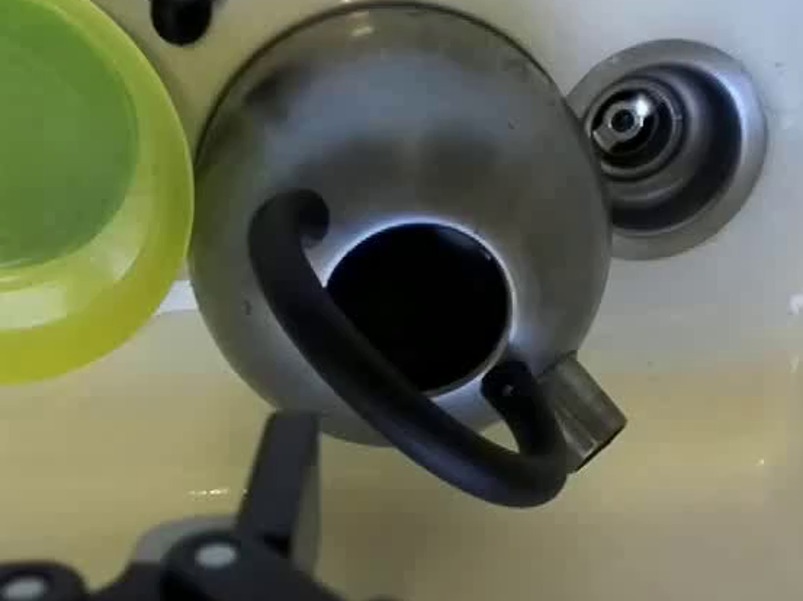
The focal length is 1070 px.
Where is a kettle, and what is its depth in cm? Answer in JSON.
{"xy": [401, 234], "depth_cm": 40.2}
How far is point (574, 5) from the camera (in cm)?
48.6
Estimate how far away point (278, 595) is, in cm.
10.8
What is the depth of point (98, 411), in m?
0.562
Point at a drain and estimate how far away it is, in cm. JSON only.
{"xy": [665, 100], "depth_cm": 51.7}
